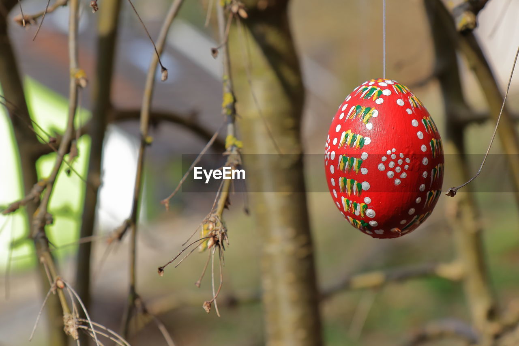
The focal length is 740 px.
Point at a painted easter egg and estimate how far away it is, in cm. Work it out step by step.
Location: (383, 160)
Edge pixels: (377, 79), (389, 236)
Span in the image = sqrt((389 - 377)^2 + (236 - 79)^2) = 157 px
Physical span: about 5.9 cm
Distance = focal length * physical span / span in the image = 740 * 5.9 / 157 = 27.8 cm
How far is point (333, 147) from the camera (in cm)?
28.4
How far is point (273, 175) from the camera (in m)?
0.38
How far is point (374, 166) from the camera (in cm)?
27.3
